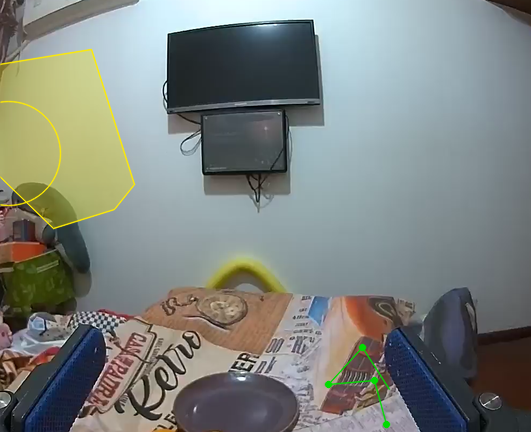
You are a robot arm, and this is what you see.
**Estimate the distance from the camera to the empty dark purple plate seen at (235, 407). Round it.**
The depth is 0.5 m.

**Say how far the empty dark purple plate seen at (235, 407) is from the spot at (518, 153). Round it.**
roughly 1.8 m

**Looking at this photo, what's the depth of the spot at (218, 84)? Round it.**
Somewhere near 1.5 m.

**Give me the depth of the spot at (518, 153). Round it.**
Its depth is about 1.4 m.

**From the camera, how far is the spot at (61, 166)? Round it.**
I'd say 1.6 m.

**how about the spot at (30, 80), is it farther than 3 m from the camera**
nope

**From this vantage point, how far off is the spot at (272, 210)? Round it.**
Close to 1.6 m.

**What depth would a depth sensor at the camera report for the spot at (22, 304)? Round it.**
Approximately 1.2 m.

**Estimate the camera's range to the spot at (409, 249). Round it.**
It's about 1.5 m away.

